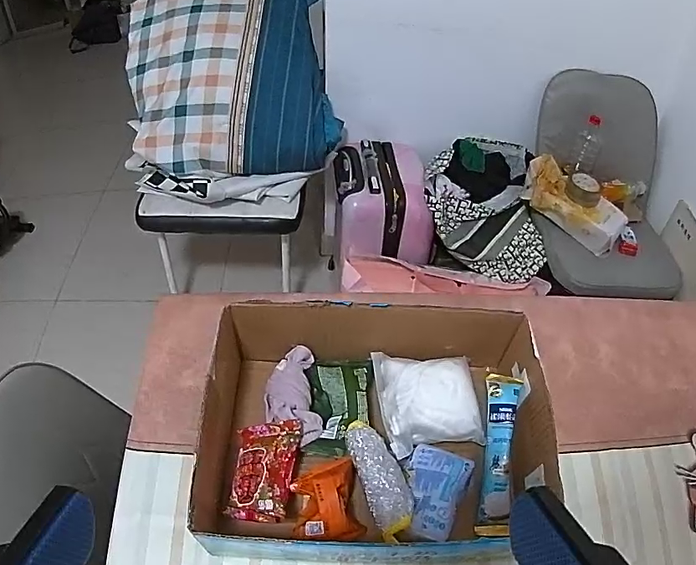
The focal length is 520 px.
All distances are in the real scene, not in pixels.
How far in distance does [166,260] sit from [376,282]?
0.606 metres

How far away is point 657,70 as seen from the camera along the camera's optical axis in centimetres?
114.7

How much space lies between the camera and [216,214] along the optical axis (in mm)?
1229

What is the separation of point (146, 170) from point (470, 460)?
44.75 inches

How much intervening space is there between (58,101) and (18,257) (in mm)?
1349

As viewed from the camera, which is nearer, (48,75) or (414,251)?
(414,251)

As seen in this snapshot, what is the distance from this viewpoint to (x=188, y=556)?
0.455 metres

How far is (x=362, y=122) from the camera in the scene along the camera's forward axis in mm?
1358

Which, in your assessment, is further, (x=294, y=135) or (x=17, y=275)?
(x=17, y=275)

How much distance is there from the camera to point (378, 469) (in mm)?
477

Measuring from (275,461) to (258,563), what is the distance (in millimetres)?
111

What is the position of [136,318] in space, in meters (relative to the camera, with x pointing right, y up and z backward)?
(-0.670, -0.107, -1.535)

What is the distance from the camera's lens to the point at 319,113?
1.229 meters

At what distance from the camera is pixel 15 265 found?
1677mm

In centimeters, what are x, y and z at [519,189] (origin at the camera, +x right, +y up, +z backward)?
(46.3, 25.7, -131.8)

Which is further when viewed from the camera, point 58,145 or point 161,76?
point 58,145

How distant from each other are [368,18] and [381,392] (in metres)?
0.960

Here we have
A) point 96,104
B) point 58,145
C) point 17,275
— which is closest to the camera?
point 17,275

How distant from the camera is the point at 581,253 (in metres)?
1.201

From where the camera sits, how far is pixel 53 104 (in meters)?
2.533

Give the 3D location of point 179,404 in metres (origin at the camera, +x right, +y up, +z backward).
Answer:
(-0.199, -0.144, -0.573)

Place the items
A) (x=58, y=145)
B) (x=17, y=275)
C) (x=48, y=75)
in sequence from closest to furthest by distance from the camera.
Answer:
(x=17, y=275)
(x=58, y=145)
(x=48, y=75)

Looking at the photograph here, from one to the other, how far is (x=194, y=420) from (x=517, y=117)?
3.861 feet
